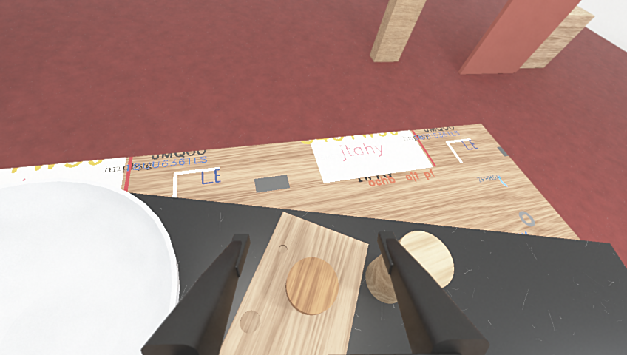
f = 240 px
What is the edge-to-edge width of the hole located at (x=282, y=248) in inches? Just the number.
0.3

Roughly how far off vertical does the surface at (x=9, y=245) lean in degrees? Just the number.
36

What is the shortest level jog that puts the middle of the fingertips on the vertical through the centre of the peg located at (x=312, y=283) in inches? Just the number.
0.7

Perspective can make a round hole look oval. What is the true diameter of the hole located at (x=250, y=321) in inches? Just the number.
0.7

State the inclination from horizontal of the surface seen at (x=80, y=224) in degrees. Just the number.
56

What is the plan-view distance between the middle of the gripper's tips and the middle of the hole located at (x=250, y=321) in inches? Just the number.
2.3

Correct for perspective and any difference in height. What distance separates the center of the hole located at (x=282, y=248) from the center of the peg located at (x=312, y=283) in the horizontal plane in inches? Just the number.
1.7

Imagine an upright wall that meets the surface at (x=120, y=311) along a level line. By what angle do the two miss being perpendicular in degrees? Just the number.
1

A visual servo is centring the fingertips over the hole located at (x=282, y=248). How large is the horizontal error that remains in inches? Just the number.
1.1

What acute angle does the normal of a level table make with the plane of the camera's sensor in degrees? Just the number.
55

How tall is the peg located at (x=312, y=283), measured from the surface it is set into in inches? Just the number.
0.5

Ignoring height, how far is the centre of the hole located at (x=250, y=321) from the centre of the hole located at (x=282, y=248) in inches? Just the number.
2.6

